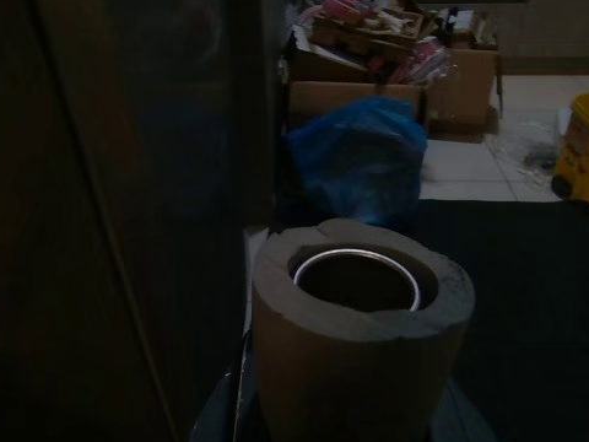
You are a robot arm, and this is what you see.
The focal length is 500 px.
(1) Would you say pixel (361, 0) is behind pixel (119, 147), depth-wise, from the camera's view?
a. Yes
b. No
Solution: a. Yes
(2) the camera and pixel (581, 194) more than 800 millimetres apart?
a. No
b. Yes
Solution: b. Yes
(3) At what distance from the camera does pixel (152, 335) appear?
a. 289 millimetres
b. 2903 millimetres
c. 624 millimetres
d. 1346 millimetres
Solution: c. 624 millimetres
(4) At what distance from the camera does pixel (58, 106) appear?
a. 92 millimetres
b. 155 millimetres
c. 263 millimetres
d. 445 millimetres
Solution: d. 445 millimetres
(5) So how far away from us is pixel (334, 14) in this picture?
a. 989 millimetres
b. 1403 millimetres
Solution: b. 1403 millimetres
